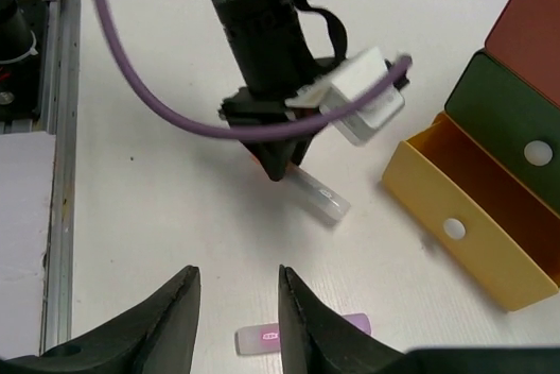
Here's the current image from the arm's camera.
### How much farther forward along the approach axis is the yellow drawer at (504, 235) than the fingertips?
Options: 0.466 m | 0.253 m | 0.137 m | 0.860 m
0.137 m

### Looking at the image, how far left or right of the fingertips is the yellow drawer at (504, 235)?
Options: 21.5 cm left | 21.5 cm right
21.5 cm right

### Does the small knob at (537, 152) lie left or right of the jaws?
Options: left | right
right

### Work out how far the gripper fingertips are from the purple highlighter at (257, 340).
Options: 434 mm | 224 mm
224 mm

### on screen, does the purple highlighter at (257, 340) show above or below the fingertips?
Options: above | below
below

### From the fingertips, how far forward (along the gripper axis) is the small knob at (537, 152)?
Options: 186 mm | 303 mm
186 mm

